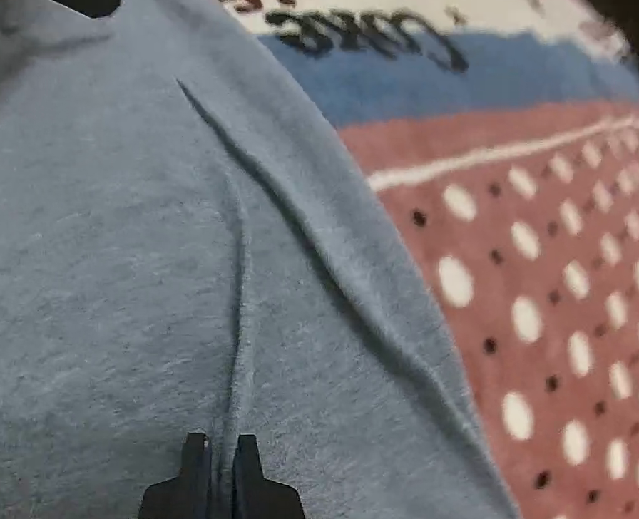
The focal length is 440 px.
Measure the straight-line distance from the point at column 53, row 278 to the spot at column 185, row 105. Use centimetres. 8.6cm
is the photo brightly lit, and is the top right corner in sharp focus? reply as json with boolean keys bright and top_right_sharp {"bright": false, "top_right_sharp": false}
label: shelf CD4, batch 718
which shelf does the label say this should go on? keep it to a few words shelf CD4
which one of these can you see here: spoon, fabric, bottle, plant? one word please fabric
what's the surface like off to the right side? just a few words pinkish-red with white and dark spots
